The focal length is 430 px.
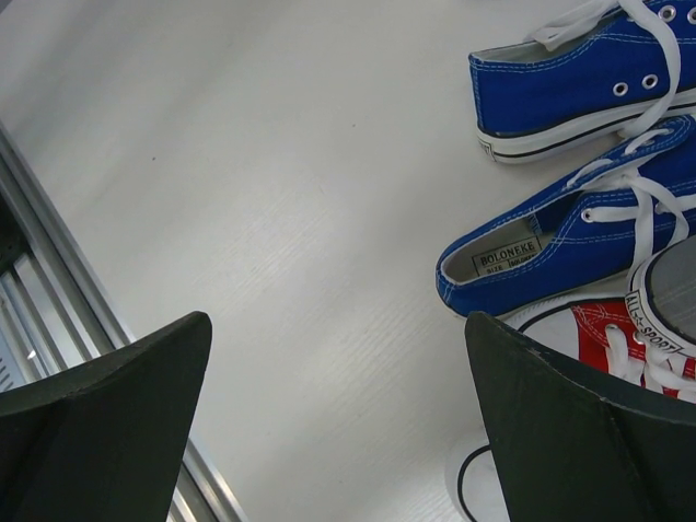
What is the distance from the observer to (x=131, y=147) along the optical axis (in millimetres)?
476

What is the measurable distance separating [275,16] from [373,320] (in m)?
0.34

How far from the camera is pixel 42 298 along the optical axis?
0.47 m

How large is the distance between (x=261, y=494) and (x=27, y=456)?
13.28 inches

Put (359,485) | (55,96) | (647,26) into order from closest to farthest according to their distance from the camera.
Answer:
(647,26) → (359,485) → (55,96)

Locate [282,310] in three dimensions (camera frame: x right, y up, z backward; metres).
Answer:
(-0.058, -0.044, -0.383)

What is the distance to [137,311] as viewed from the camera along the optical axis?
0.43 metres

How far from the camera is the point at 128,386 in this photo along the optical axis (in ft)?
0.30

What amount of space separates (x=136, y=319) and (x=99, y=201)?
0.15 m

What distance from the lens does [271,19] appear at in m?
0.46

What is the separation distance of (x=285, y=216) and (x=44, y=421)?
342mm

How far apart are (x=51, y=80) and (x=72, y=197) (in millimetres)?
174

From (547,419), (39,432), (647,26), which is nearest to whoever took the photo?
(39,432)

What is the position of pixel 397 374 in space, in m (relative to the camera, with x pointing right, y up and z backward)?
(0.040, -0.091, -0.343)

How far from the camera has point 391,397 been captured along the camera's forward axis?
341mm

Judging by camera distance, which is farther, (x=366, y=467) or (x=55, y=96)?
(x=55, y=96)

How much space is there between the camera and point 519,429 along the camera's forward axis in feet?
0.35

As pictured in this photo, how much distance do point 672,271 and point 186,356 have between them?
0.25m

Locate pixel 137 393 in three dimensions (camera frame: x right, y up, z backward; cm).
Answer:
(-4.8, -3.0, -9.6)

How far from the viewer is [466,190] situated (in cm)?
35.7

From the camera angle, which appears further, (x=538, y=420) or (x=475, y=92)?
(x=475, y=92)

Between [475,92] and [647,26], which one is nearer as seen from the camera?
[647,26]

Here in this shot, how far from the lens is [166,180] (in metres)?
0.45
